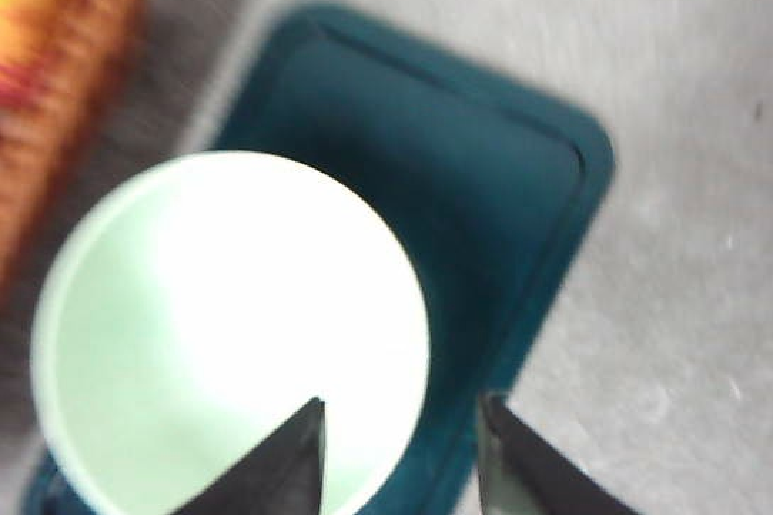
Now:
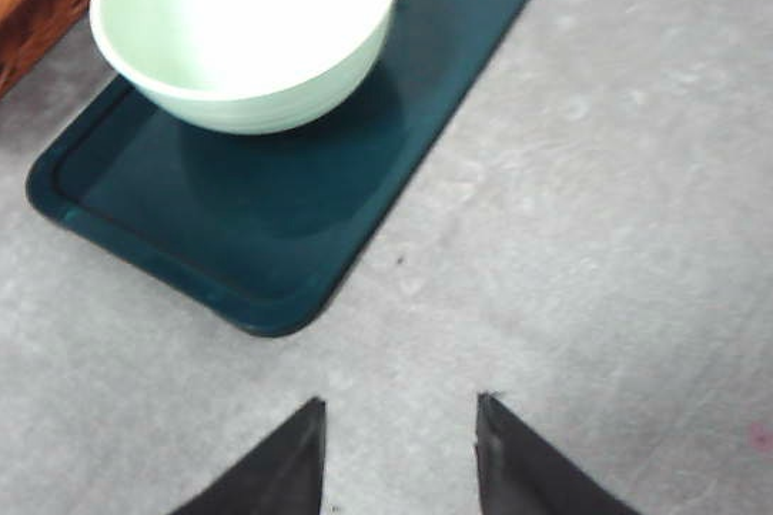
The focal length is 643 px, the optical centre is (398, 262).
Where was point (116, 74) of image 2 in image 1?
hidden
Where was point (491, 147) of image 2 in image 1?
hidden
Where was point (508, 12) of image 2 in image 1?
[566, 258]
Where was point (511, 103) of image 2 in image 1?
[572, 393]
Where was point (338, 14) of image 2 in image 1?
[350, 300]
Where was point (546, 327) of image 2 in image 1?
out of view
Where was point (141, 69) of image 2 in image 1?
[119, 456]
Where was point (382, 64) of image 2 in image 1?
hidden
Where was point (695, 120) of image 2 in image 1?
out of view
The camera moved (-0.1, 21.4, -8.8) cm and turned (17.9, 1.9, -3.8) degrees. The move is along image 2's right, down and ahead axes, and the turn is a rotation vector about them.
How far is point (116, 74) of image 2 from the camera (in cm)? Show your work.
Match in image 1: hidden, so can't triangulate
Depth by eye ≈ 34.6 cm
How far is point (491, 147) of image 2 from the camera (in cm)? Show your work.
Match in image 1: hidden, so can't triangulate
Depth by eye ≈ 31.1 cm
